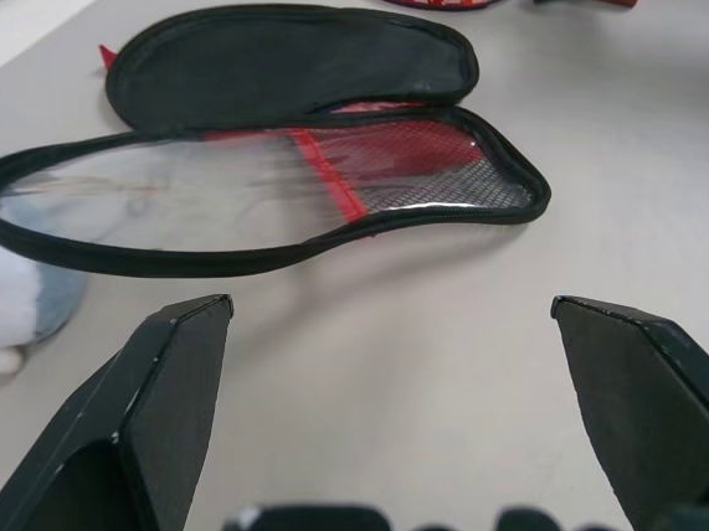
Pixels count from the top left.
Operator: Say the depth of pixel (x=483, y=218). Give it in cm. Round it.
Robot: Roughly 24 centimeters.
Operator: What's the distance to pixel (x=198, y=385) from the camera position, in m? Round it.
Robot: That's 0.08 meters.
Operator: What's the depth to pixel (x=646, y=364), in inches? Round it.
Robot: Pixel (x=646, y=364) sits about 3 inches away.
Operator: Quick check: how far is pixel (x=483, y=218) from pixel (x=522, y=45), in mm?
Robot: roughly 180 millimeters
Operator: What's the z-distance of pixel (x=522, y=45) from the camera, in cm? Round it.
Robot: The depth is 35 centimeters.
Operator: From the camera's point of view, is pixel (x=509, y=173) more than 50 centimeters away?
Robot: no
